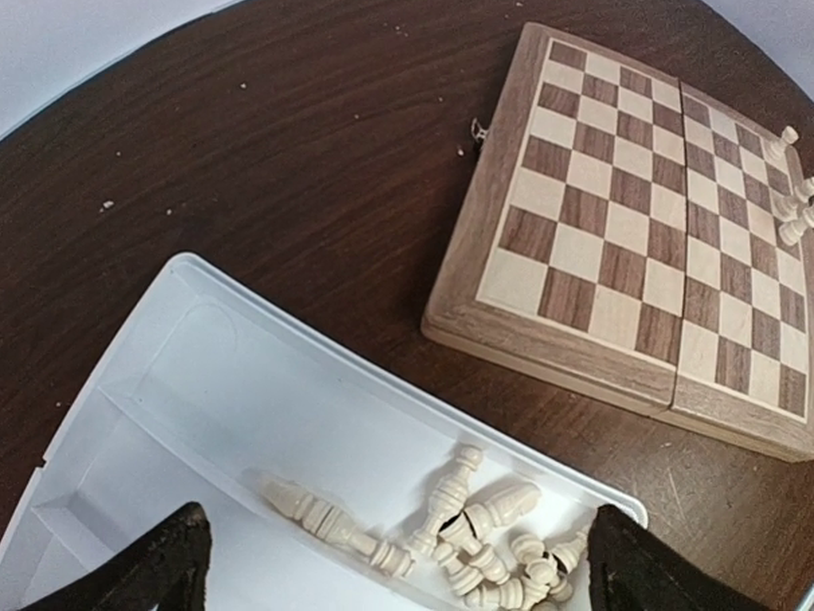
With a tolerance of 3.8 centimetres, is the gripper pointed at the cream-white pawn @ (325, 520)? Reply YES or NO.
NO
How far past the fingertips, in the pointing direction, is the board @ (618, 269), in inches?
Approximately 6.4 inches.
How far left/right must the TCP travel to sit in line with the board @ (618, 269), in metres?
Just about 0.124 metres to the right.
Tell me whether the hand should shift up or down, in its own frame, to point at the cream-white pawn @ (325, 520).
It's down.
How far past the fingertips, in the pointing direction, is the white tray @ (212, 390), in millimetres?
Still 124 millimetres.
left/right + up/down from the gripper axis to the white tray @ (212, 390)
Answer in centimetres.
Go 10.1 centimetres to the left and 5.0 centimetres down.
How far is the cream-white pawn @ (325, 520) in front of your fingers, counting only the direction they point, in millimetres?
I'd say 71 millimetres.
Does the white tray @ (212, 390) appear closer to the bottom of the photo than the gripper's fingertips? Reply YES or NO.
NO.
